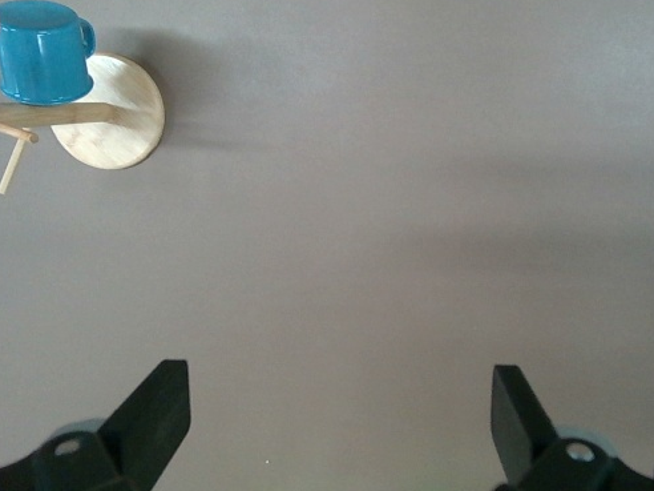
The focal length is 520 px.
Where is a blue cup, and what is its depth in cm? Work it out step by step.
Position in the image: (45, 43)
Edges: (45, 1), (45, 104)
Span in the image = 104 - 1 = 103 px
Actual span ≈ 8.8 cm
Distance = focal length · actual span / span in the image = 520 · 8.8 / 103 = 44.4 cm
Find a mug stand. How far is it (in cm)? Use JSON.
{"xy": [110, 129], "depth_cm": 58.7}
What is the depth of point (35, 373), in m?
0.66
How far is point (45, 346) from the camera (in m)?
0.65
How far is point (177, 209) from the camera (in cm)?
61.6
